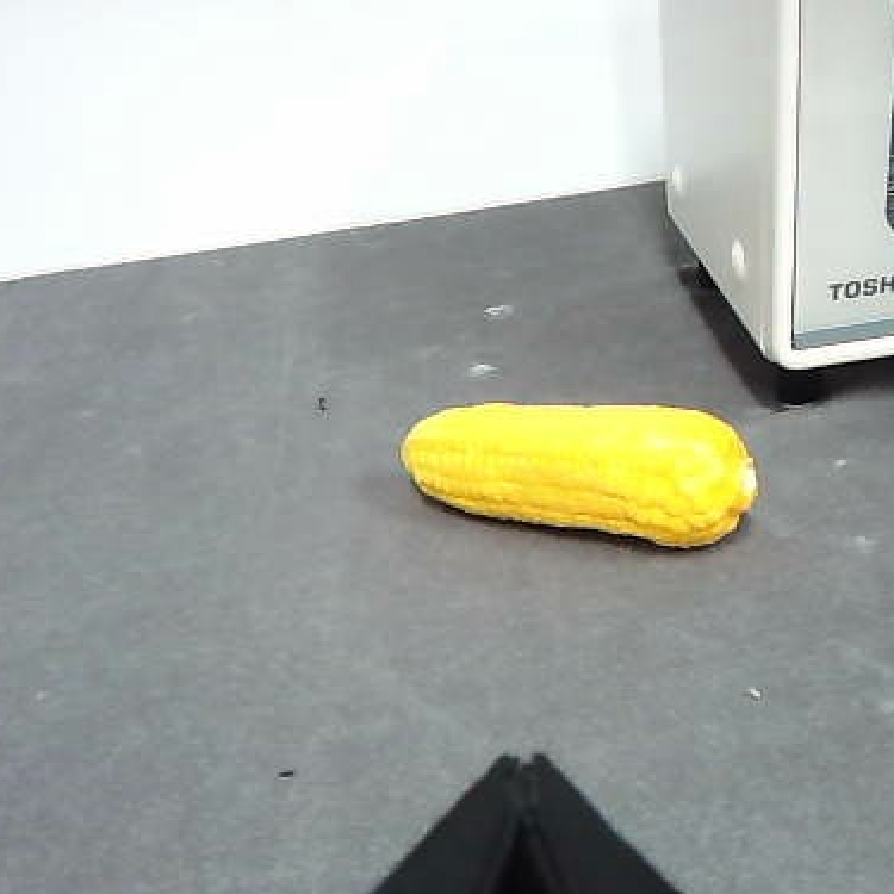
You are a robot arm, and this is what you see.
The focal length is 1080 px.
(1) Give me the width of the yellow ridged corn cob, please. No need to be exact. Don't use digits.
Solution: Four centimetres.
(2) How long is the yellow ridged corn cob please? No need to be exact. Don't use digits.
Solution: Thirteen centimetres.
